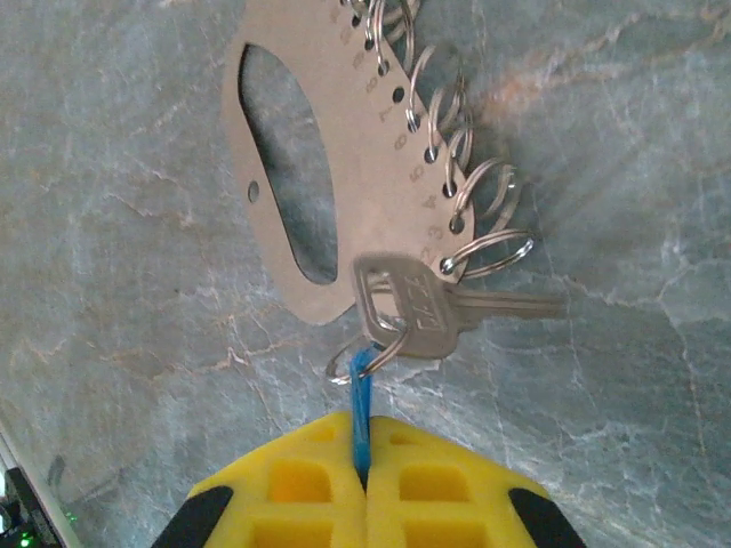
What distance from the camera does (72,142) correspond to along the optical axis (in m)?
0.291

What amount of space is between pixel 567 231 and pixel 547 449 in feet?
0.180

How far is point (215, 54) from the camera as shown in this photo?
18.6 centimetres

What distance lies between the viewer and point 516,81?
0.359ft

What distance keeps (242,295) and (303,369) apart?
0.144 feet

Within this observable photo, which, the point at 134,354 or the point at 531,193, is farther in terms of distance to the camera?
the point at 134,354

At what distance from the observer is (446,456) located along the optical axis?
0.239 feet

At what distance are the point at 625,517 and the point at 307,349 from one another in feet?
0.350

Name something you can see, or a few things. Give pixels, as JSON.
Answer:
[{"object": "split ring", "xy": [491, 240]}, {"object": "keyring", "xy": [287, 171]}, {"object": "key", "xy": [408, 311]}]

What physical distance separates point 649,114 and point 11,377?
56.1cm

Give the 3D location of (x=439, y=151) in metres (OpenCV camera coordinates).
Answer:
(0.019, -0.032, 0.121)

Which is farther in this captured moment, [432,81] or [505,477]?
[432,81]

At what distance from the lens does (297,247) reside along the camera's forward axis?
0.164 m

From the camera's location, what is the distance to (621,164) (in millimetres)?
97

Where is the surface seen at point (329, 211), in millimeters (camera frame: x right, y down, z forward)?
(-14, -20, 152)

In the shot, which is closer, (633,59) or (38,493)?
(633,59)

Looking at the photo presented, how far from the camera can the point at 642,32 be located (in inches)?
3.64

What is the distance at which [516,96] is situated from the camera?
110 mm
